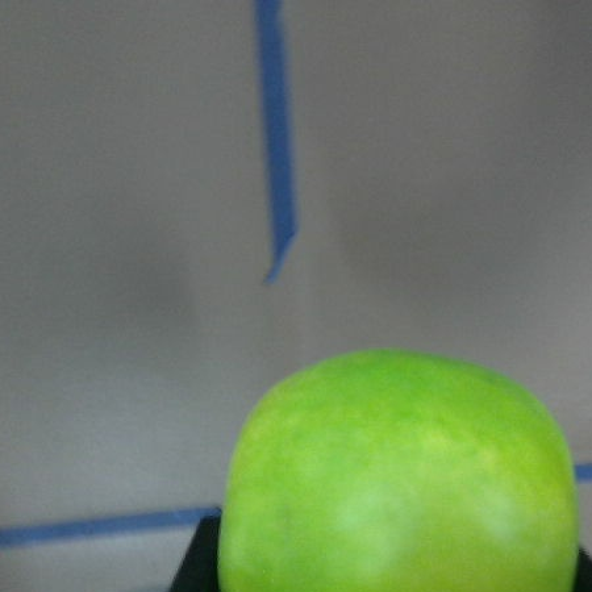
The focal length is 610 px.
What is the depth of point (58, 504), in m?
0.255
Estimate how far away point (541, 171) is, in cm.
22.5
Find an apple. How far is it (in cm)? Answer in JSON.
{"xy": [400, 499], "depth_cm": 11.1}
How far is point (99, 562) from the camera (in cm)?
26.5
